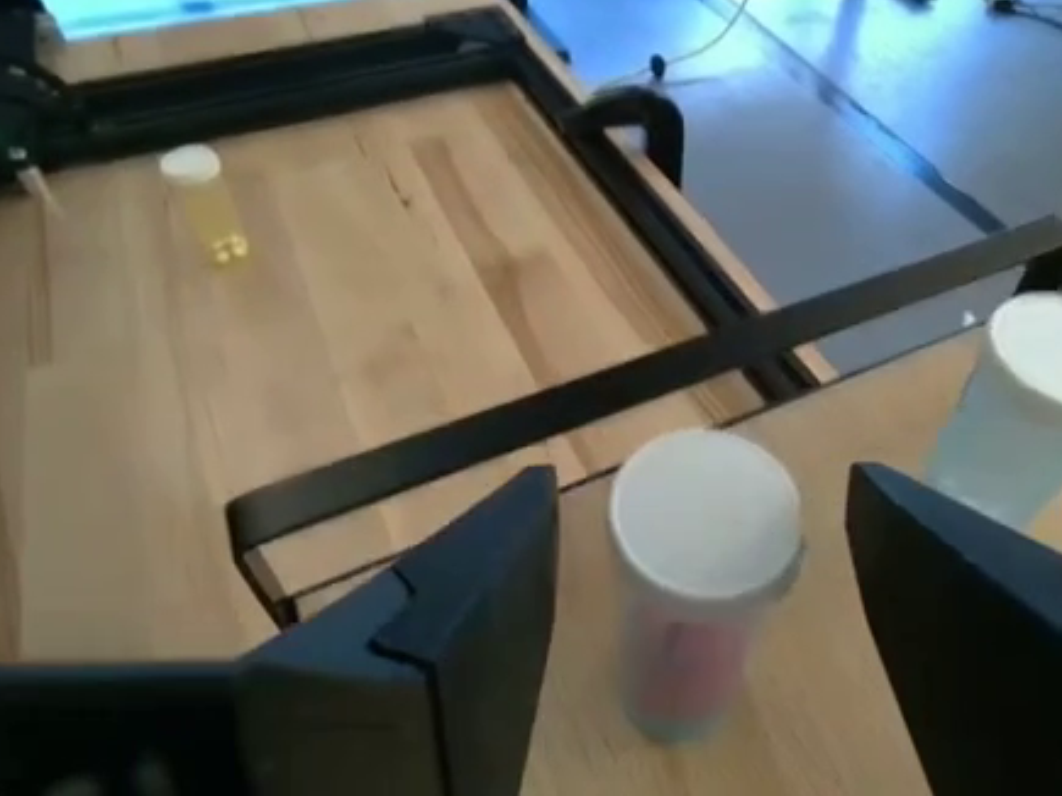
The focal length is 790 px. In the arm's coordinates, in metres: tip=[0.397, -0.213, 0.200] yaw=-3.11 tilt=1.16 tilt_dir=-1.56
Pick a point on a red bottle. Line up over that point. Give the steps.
Red bottle: at (697, 567)
Going straight down, the gripper lands at: (717, 494)
Offset right in the image ~ -0.003 m
Offset up in the image ~ -0.012 m
Image right, in the arm's axes = (cos(yaw), sin(yaw)) = (cos(-3.11), sin(-3.11)) = (-1.000, -0.032)
Image up, in the arm's axes = (-sin(yaw), cos(yaw)) = (0.032, -1.000)
Move = offset right * image right + offset up * image up = -0.003 * (-1.000, -0.032) + (-0.012) * (0.032, -1.000) = (0.003, 0.012) m
Goal = tip + move = (0.397, -0.213) + (0.003, 0.012) = (0.400, -0.201) m
Length of the move = sqrt(0.003**2 + 0.012**2) = 0.012 m
Lined up to begin with (within 0.02 m)? 0.012 < 0.02, so yes
